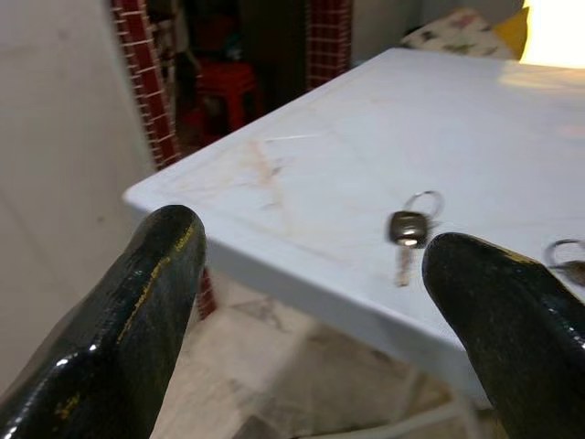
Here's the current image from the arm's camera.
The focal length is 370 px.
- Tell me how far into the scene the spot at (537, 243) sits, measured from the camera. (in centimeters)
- About 29.0 cm.
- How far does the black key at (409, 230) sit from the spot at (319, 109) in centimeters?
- They're about 32.3 cm apart.
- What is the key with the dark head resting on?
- The white tabletop.
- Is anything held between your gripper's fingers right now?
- No, the gripper is open and holding nothing.
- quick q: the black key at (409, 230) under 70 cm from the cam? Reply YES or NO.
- YES
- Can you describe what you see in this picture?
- Two dark, glossy gripper fingers are open in front of a white table with a key on a ring, another ringed item at the right edge, a patterned cloth-like item at the far end, and a red stool in the background.
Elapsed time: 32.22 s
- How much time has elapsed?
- 32.22 s
